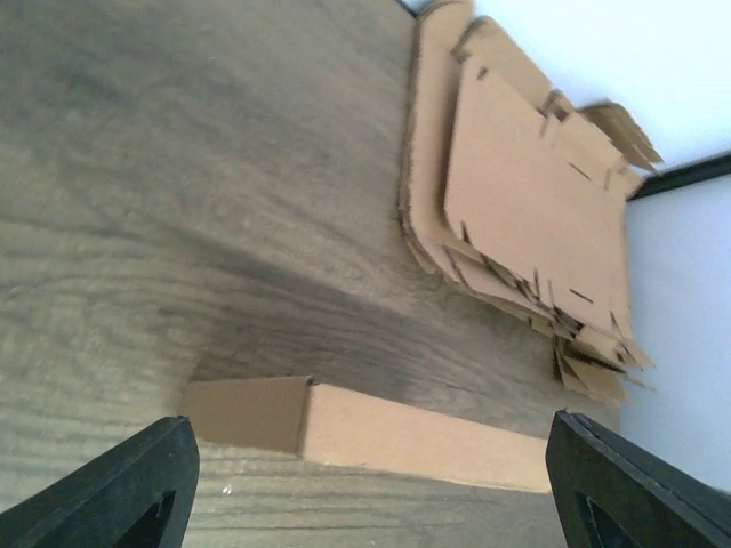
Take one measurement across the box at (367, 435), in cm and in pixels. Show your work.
Physical size ≈ 3.0 cm
Endpoints: (361, 468), (375, 397)
Size in pixels = √((375 - 361)² + (468 - 397)²) = 72 px
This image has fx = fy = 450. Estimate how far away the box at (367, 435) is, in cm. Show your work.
Distance from the camera = focal length · physical size / size in pixels = 450 · 3.0 / 72 = 18.8 cm
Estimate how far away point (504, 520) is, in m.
0.459
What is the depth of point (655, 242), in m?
0.786
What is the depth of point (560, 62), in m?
0.593
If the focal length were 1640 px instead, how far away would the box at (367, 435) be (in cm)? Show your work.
Distance from the camera = focal length · physical size / size in pixels = 1640 · 3.0 / 72 = 68.3 cm
